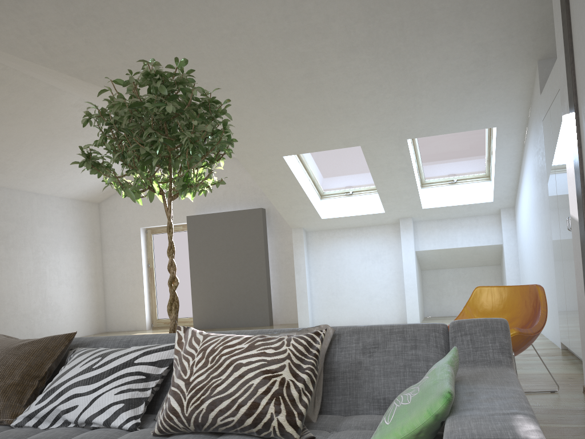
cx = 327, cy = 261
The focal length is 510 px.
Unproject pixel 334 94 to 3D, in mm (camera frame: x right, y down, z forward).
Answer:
(76, -1830, 5558)

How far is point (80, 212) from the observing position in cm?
1040

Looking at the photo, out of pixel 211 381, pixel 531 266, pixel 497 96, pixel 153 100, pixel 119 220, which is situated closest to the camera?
pixel 211 381

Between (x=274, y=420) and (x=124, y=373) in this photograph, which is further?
(x=124, y=373)

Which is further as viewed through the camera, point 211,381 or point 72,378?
point 72,378

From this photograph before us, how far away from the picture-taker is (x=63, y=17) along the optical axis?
4.70 metres

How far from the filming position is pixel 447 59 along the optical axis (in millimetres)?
5038

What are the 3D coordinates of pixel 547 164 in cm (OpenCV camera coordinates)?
(214, -94, 494)

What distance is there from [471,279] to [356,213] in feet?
8.03

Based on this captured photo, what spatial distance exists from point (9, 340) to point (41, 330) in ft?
26.6

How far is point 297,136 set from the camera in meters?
6.29

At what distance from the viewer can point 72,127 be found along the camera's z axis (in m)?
7.93

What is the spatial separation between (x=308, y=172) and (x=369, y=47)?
295 cm

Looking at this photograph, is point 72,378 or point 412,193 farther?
point 412,193

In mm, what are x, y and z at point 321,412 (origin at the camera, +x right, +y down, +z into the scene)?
(-22, 529, 1772)

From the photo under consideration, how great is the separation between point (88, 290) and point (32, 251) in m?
1.57

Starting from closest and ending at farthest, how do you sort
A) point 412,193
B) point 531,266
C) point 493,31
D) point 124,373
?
point 124,373 < point 493,31 < point 531,266 < point 412,193

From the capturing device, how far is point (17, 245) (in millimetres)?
8871

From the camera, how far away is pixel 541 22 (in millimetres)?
4590

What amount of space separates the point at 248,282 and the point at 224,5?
19.2ft

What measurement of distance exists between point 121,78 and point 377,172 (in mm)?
3374

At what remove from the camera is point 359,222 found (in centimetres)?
843

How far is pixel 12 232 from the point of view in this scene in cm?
878
